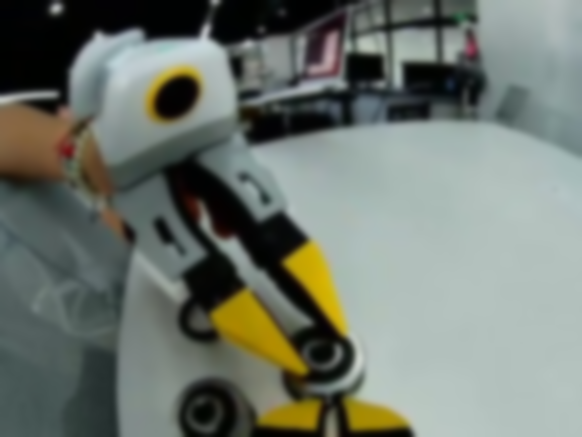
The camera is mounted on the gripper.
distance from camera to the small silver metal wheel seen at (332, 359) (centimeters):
11.3
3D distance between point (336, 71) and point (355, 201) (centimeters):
52.0
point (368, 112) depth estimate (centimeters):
193.0
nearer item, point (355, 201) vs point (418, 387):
point (418, 387)
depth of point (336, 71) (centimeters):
64.3
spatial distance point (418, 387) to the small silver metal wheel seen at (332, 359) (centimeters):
4.9
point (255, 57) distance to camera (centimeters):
476.3
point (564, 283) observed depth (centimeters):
13.3
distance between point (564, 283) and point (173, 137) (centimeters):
29.3
